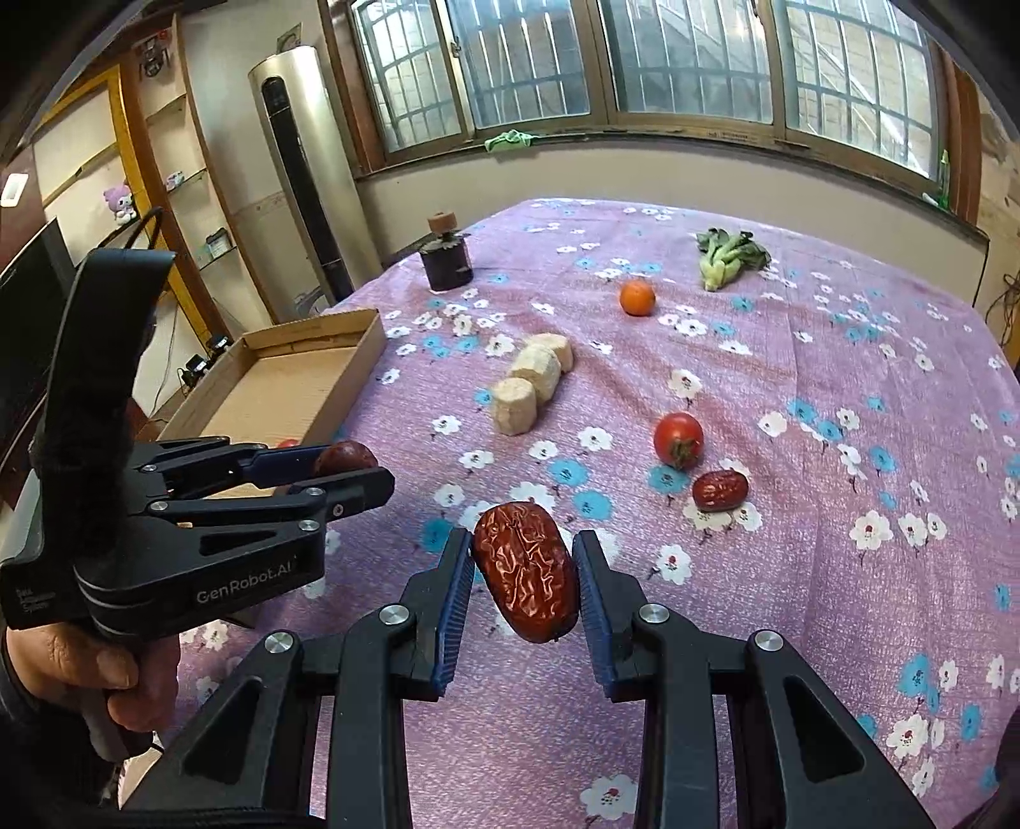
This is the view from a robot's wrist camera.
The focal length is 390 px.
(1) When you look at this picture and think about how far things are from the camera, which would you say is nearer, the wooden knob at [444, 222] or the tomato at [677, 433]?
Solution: tomato
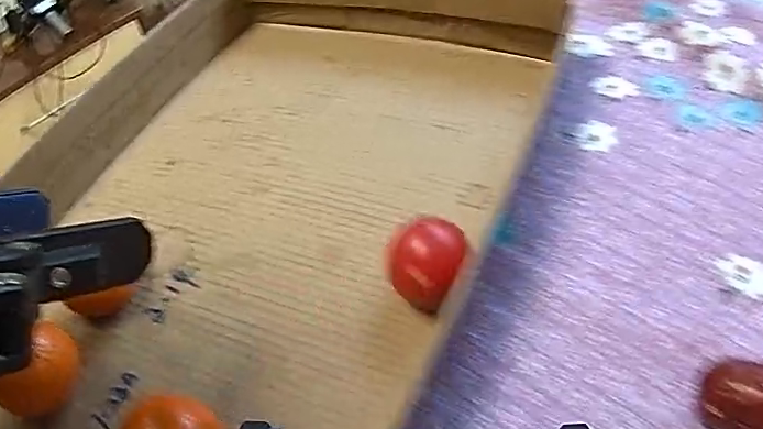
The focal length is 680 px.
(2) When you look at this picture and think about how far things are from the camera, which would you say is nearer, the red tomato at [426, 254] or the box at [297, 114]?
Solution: red tomato
